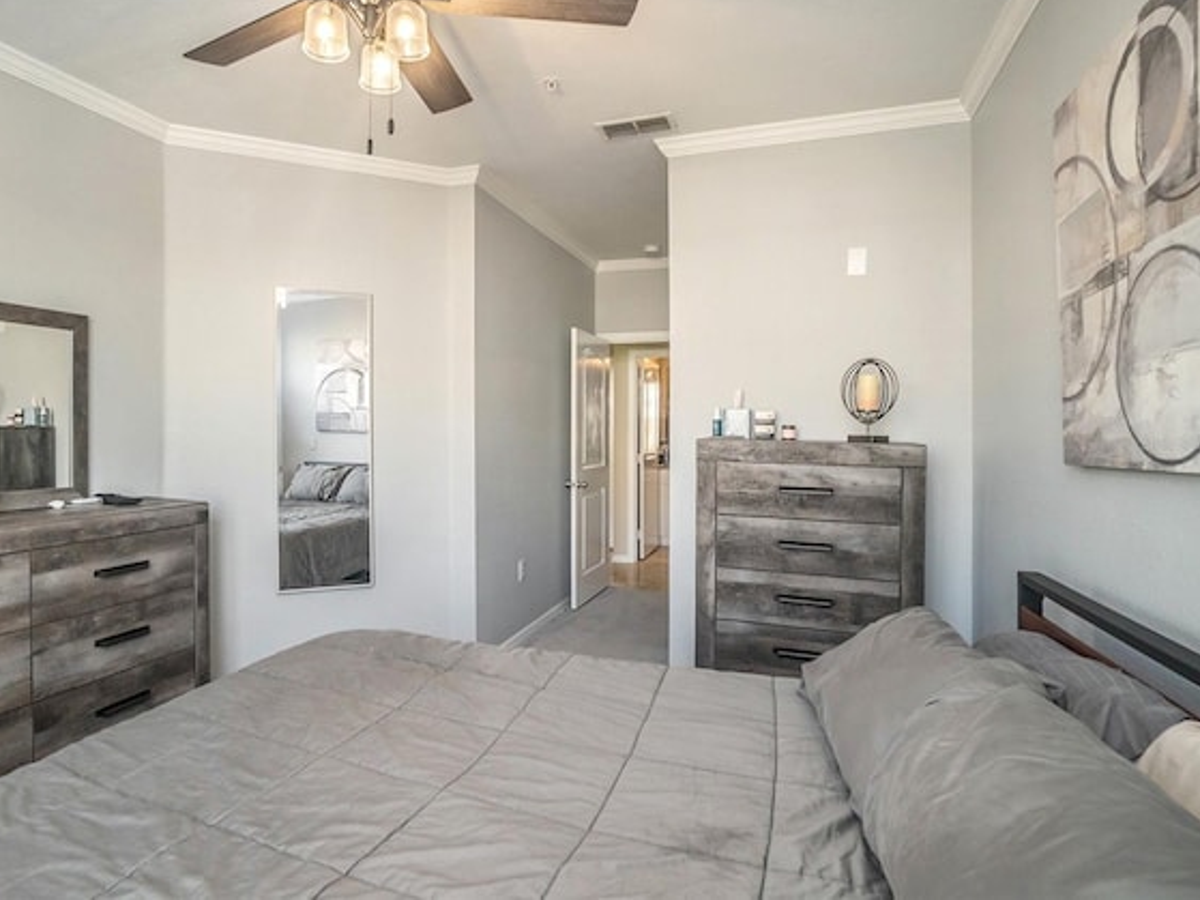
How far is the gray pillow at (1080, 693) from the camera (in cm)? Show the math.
Opposite edges: (1002, 631), (1157, 737)
Physical size: about 32.3 cm
Apparent size = sqrt((1157 - 1002)^2 + (737 - 631)^2) = 188 px
Focal length: about 650 px
Depth = focal length * physical size / apparent size = 650 * 32.3 / 188 = 111.7 cm
